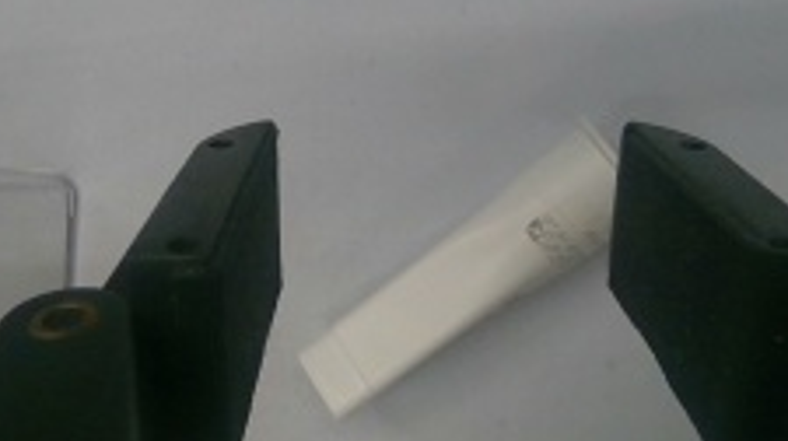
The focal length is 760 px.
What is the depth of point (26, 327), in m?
0.07
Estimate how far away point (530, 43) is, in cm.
19.1
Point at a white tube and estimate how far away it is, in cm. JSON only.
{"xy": [537, 232], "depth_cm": 16.1}
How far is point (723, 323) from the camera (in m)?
0.08
